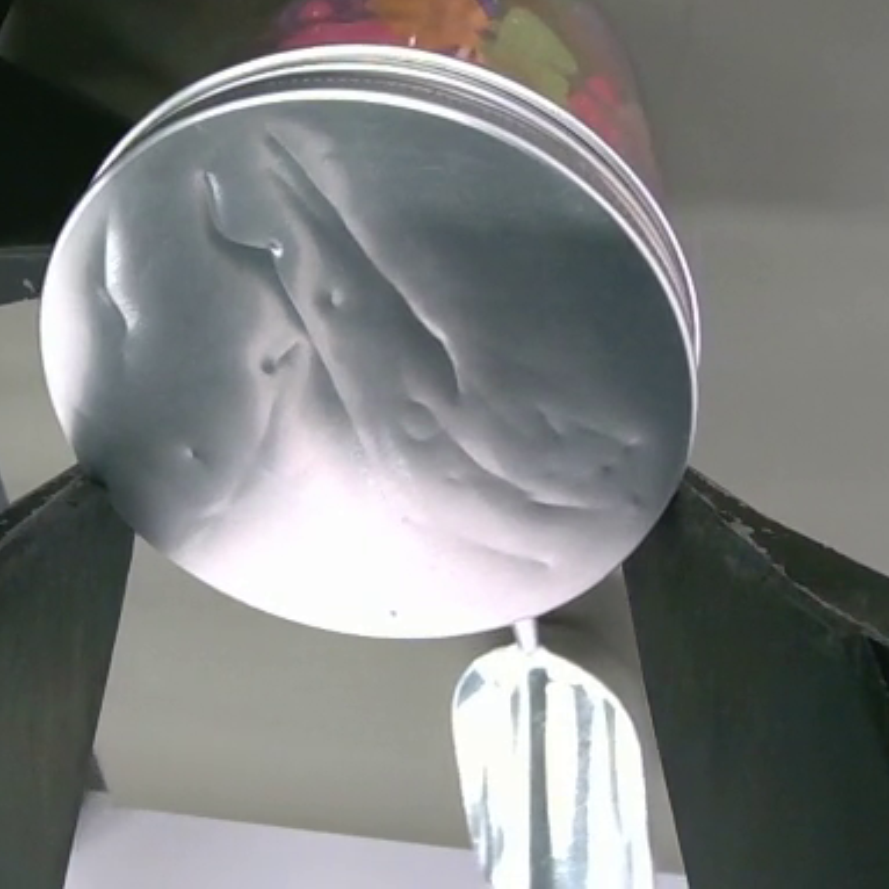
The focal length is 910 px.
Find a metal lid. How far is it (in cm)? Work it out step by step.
Location: (370, 319)
Endpoints: (42, 341), (695, 341)
Span in the image = 695 - 42 = 653 px
Actual span ~ 7.7 cm
Distance from the camera = focal length * actual span / span in the image = 910 * 7.7 / 653 = 10.7 cm
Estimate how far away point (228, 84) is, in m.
0.103
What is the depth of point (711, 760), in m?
0.097
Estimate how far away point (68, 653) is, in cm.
10.8
